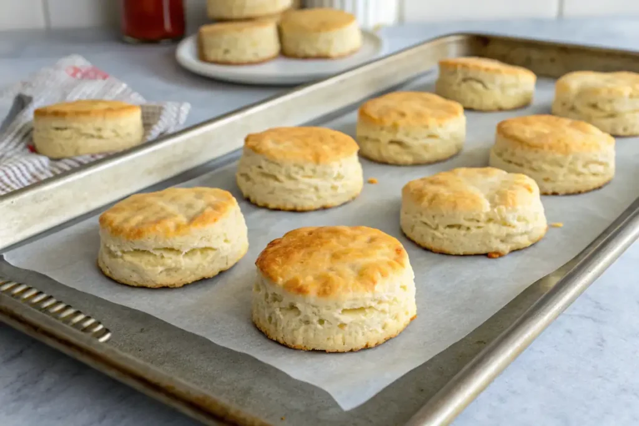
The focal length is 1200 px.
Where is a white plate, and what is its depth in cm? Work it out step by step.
Location: (278, 63)
Opposite edges: (183, 65), (382, 52)
Size in the image = √((382 - 183)² + (65 - 52)²) = 199 px
Real size ≈ 16.2 cm
Distance = focal length · real size / size in the image = 1200 · 16.2 / 199 = 97.7 cm
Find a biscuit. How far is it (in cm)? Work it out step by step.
Location: (334, 289)
Opposite edges: (253, 294), (414, 285)
Size in the image = √((414 - 253)² + (294 - 285)²) = 161 px
Real size ≈ 7.6 cm
Distance = focal length · real size / size in the image = 1200 · 7.6 / 161 = 56.6 cm
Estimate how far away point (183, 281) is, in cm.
61.5
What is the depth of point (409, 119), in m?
0.77
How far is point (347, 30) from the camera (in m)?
1.00
